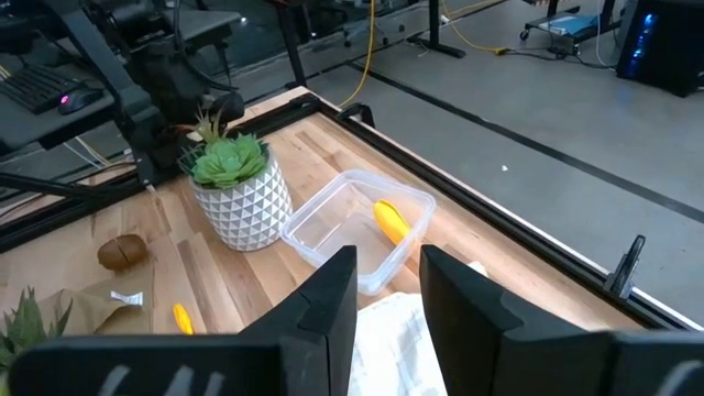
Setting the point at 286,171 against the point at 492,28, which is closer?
the point at 286,171

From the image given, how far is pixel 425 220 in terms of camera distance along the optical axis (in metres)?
0.469

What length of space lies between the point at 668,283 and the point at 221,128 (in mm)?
1640

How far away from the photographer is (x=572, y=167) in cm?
189.2

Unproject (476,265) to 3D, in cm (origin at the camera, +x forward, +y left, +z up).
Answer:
(45.6, -15.1, -8.6)

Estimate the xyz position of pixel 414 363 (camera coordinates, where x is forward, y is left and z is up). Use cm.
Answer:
(36.0, -5.6, -16.7)

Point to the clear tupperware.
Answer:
(358,224)

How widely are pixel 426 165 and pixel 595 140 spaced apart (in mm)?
1895

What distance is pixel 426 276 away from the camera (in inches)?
3.80

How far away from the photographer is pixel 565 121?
2.222 metres

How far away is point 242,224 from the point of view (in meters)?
0.521

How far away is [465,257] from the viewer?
49.3 cm

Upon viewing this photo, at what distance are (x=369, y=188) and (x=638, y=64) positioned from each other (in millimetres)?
2756

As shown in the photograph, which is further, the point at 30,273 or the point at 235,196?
the point at 30,273

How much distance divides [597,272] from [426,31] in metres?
3.742

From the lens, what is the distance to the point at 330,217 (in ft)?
1.934

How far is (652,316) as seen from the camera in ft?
1.254
